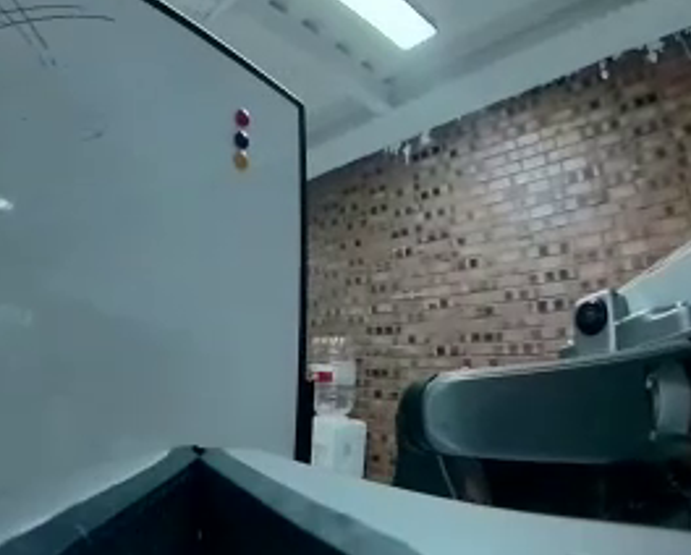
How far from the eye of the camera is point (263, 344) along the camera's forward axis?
0.625 m

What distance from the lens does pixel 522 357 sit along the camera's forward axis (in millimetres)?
1882

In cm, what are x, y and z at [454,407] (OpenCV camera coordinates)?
(3.4, 3.9, 12.5)

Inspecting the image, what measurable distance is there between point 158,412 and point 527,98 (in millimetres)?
2237

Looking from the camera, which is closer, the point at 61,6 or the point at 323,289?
the point at 61,6

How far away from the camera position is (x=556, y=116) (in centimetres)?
190.4

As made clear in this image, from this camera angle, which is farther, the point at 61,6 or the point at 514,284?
the point at 514,284

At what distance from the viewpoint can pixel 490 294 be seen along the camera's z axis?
2.019m

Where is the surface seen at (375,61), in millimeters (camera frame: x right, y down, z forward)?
(248, -1324, 2359)

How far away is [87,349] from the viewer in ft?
1.173

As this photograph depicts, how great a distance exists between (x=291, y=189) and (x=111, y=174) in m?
0.381

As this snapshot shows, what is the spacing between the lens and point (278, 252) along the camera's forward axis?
682mm

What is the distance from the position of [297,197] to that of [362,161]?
1.979 metres

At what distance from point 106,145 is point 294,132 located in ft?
1.437

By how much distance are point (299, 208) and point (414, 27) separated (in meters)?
1.278

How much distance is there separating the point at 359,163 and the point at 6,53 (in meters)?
2.448

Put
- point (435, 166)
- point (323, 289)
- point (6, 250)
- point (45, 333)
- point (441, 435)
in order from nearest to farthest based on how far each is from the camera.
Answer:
point (441, 435) < point (6, 250) < point (45, 333) < point (435, 166) < point (323, 289)

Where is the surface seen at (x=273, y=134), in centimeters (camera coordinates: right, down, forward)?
(-12.3, -26.6, 70.6)

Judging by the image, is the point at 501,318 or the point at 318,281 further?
the point at 318,281

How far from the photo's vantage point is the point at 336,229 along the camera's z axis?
2692 millimetres

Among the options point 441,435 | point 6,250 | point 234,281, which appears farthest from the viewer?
point 234,281

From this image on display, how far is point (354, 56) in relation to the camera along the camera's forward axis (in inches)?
90.03

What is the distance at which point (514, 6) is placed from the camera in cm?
193.7
